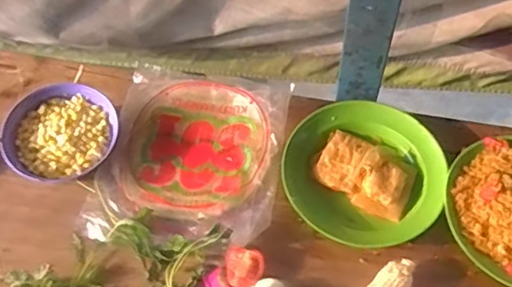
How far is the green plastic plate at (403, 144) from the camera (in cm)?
76.4
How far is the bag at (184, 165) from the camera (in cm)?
77.2
